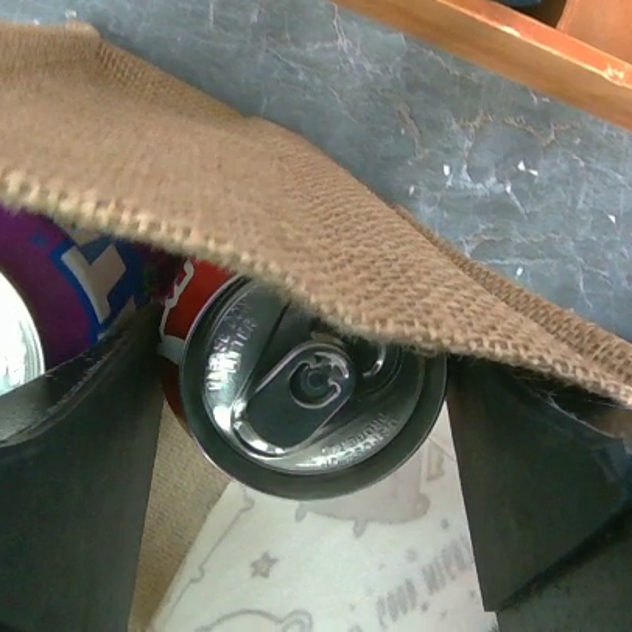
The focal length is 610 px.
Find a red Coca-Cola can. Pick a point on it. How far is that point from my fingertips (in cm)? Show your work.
Where the fingertips would meet: at (306, 329), depth ≈ 14.9 cm
Red Coca-Cola can: at (305, 410), depth ≈ 11.7 cm
Ahead = object depth - fingertip depth = 11.7 - 14.9 = -3.2 cm
Right of the fingertips ≈ 0.0 cm
Down from the fingertips ≈ 1.2 cm
Total distance = sqrt(ahead^2 + right^2 + down^2) = sqrt((-3.2)^2 + 0.0^2 + 1.2^2) = 3.4 cm
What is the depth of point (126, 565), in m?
0.106
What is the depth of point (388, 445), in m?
0.124
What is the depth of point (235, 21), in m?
0.215
